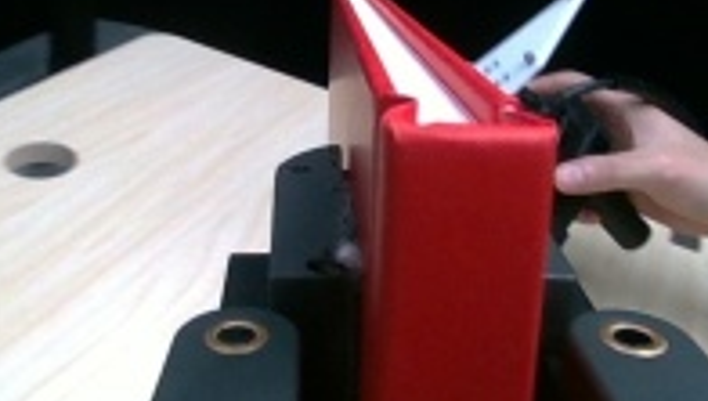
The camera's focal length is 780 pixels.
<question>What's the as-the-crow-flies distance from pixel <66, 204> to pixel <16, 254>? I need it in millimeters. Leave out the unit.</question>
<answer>61</answer>
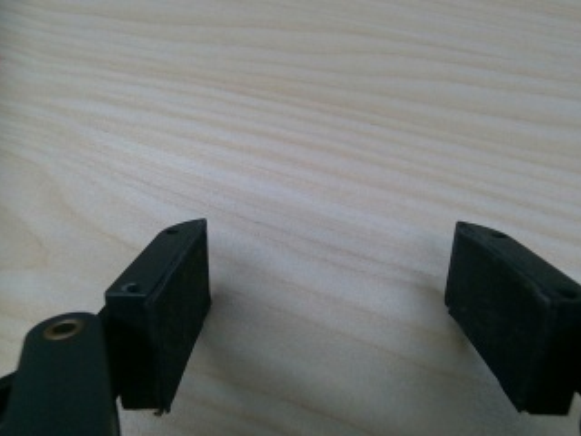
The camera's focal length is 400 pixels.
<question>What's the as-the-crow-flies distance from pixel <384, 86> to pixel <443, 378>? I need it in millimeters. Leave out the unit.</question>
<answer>103</answer>
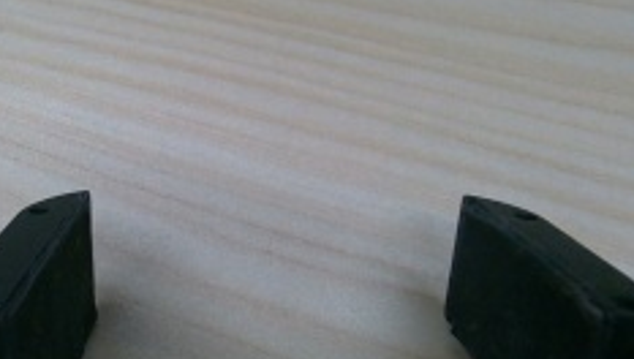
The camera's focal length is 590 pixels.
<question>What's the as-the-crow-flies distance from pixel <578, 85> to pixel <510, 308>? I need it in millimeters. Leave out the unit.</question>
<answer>81</answer>
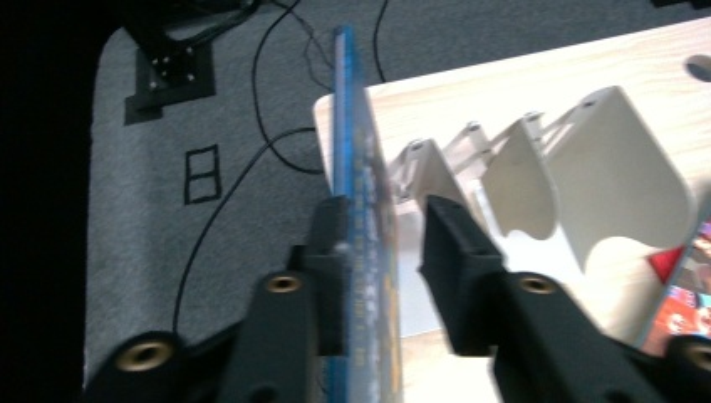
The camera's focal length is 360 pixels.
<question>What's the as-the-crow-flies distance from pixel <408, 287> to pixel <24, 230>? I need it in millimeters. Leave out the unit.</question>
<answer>1006</answer>
